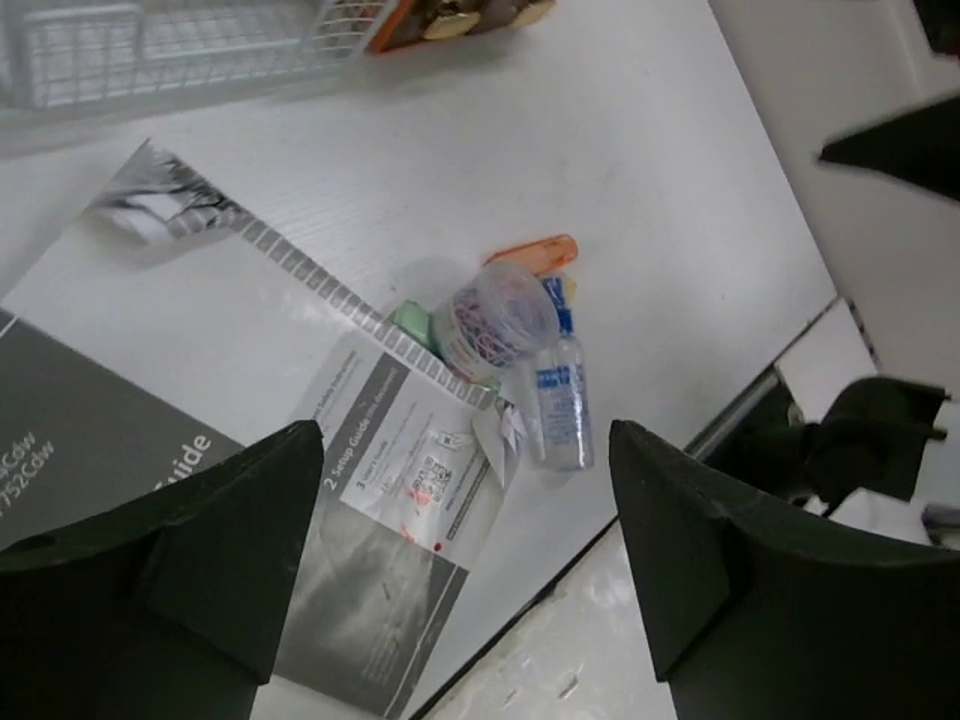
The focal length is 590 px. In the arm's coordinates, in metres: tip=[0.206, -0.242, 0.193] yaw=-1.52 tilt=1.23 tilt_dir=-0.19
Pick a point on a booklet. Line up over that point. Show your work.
Booklet: pixel (171, 333)
Spot straight below the gripper: (272, 483)
Offset right in the picture ≈ -0.056 m
Offset up in the picture ≈ 0.069 m
Picture right, in the arm's axes = (cos(yaw), sin(yaw)) = (cos(-1.52), sin(-1.52)) = (0.051, -0.999)
Picture up, in the arm's axes = (-sin(yaw), cos(yaw)) = (0.999, 0.051)
Move = offset right × picture right + offset up × picture up = -0.056 × (0.051, -0.999) + 0.069 × (0.999, 0.051) = (0.066, 0.059) m
Goal = tip + move = (0.206, -0.242) + (0.066, 0.059) = (0.272, -0.183) m
Length of the move = √(0.066² + 0.059²) = 0.089 m
Already lined up (within 0.02 m)? 0.089 ≥ 0.02, so no
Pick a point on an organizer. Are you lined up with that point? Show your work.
Organizer: pixel (71, 51)
Spot straight below the gripper: (272, 483)
Offset right in the picture ≈ -0.117 m
Offset up in the picture ≈ 0.203 m
Picture right, in the arm's axes = (cos(yaw), sin(yaw)) = (cos(-1.52), sin(-1.52)) = (0.051, -0.999)
Picture up, in the arm's axes = (-sin(yaw), cos(yaw)) = (0.999, 0.051)
Move = offset right × picture right + offset up × picture up = -0.117 × (0.051, -0.999) + 0.203 × (0.999, 0.051) = (0.197, 0.127) m
Goal = tip + move = (0.206, -0.242) + (0.197, 0.127) = (0.403, -0.115) m
Length of the move = √(0.197² + 0.127²) = 0.234 m
Lined up (within 0.02 m)? 0.234 ≥ 0.02, so no
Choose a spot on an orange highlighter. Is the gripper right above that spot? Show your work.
Orange highlighter: pixel (545, 255)
Spot straight below the gripper: (272, 483)
Offset right in the picture ≈ 0.172 m
Offset up in the picture ≈ 0.166 m
Picture right, in the arm's axes = (cos(yaw), sin(yaw)) = (cos(-1.52), sin(-1.52)) = (0.051, -0.999)
Picture up, in the arm's axes = (-sin(yaw), cos(yaw)) = (0.999, 0.051)
Move = offset right × picture right + offset up × picture up = 0.172 × (0.051, -0.999) + 0.166 × (0.999, 0.051) = (0.175, -0.163) m
Goal = tip + move = (0.206, -0.242) + (0.175, -0.163) = (0.381, -0.405) m
Length of the move = √(0.175² + (-0.163)²) = 0.239 m
Lined up (within 0.02 m)? 0.239 ≥ 0.02, so no
